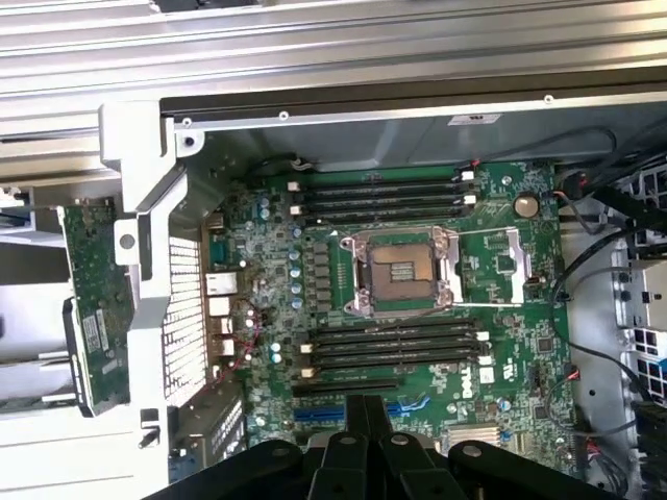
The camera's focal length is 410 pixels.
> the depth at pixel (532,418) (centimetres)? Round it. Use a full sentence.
Seen from the camera, pixel (532,418) lies at a depth of 35 cm.
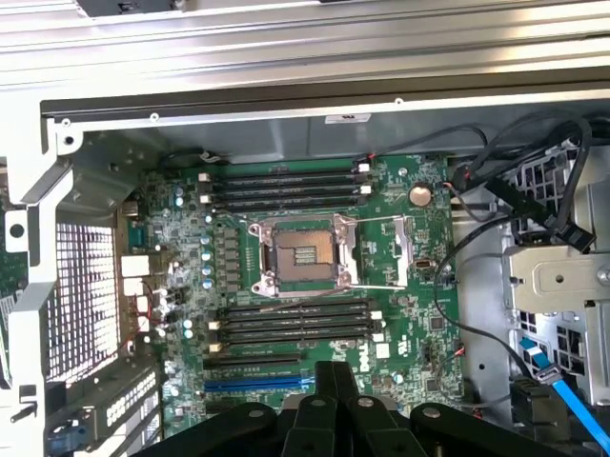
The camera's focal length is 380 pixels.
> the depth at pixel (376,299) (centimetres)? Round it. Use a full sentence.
Seen from the camera, pixel (376,299) lies at a depth of 35 cm.
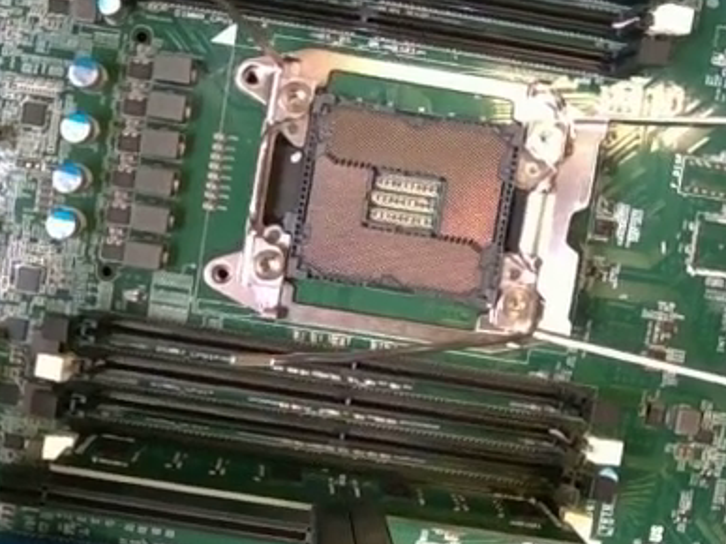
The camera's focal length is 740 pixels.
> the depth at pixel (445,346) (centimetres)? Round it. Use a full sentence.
Seen from the camera, pixel (445,346) lies at a depth of 21 cm.
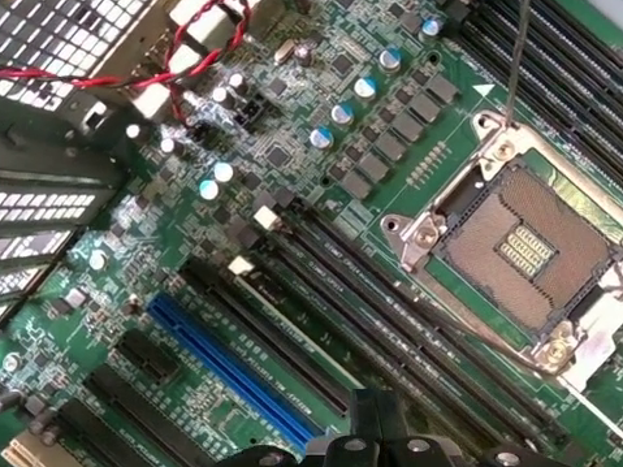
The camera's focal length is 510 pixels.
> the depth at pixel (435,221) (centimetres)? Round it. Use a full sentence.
Seen from the camera, pixel (435,221) lies at a depth of 20 cm.
